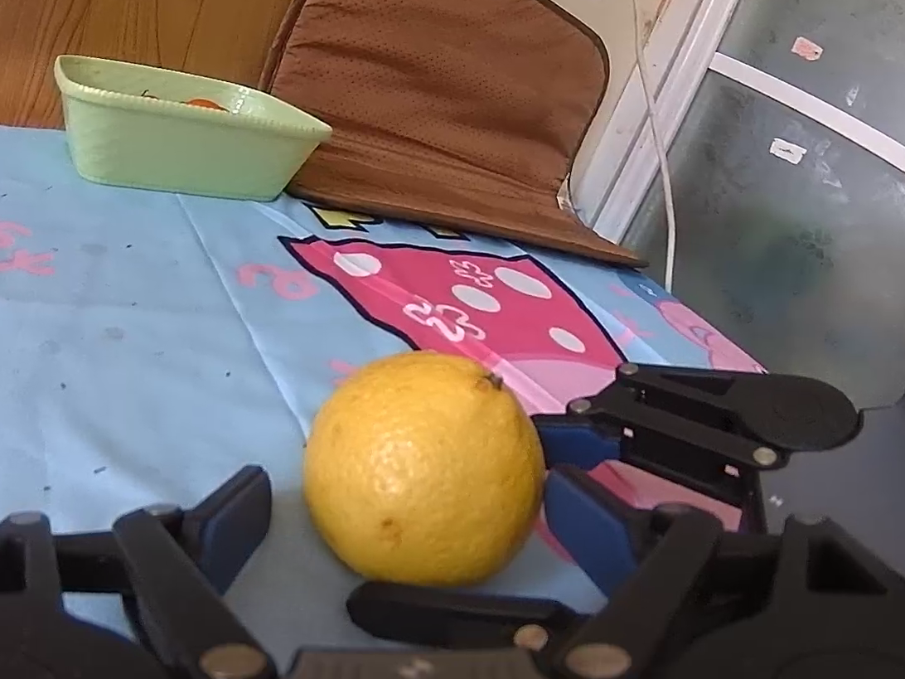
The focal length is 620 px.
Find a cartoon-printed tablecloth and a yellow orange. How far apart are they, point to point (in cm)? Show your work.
Cartoon-printed tablecloth: pixel (67, 328), depth ≈ 18.8 cm
Yellow orange: pixel (423, 469), depth ≈ 13.4 cm
Difference in the image plane ≈ 12.5 cm
Depth difference = 18.8 - 13.4 = 5.4 cm
Total distance = sqrt(difference in the image plane^2 + depth difference^2) = sqrt(12.5^2 + 5.4^2) = 13.6 cm
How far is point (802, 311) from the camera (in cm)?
53.3
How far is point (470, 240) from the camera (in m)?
0.435
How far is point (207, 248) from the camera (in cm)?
27.9
